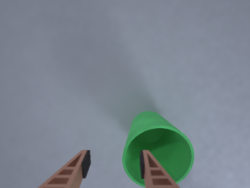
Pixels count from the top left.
The distance from the camera to the cup at (158, 145) comes out to 279 millimeters.
Going straight from the cup at (158, 145) to point (93, 175) covers 128 millimeters.
From where the picture was taken, point (93, 175) is about 310 millimeters away.
In this image, the depth of point (183, 3) is roughly 257 millimeters.
The depth of point (159, 99) is 282 millimeters.
The depth of point (194, 63) is 272 millimeters.
